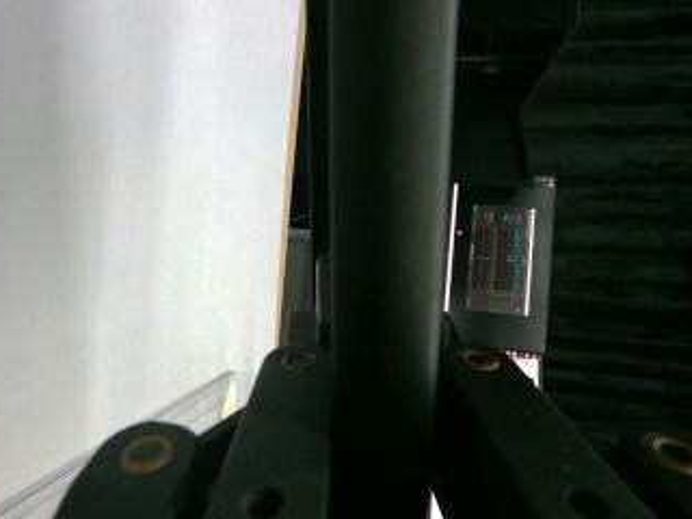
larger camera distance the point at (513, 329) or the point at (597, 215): The point at (597, 215).
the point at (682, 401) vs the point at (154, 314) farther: The point at (682, 401).
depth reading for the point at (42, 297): 0.15 m.
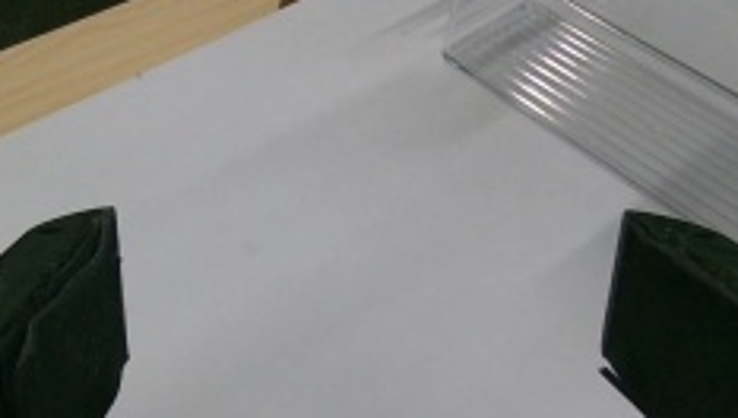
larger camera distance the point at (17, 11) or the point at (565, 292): The point at (17, 11).
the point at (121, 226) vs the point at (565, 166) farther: The point at (565, 166).
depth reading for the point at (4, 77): 0.42 m.
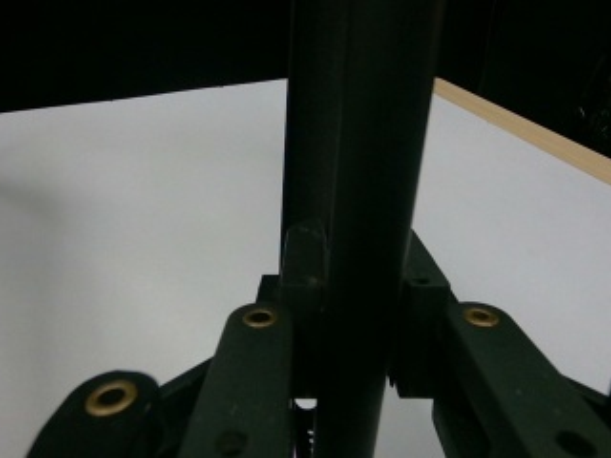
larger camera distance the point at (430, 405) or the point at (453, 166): The point at (453, 166).
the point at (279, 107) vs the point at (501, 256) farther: The point at (279, 107).
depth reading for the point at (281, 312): 0.08 m.
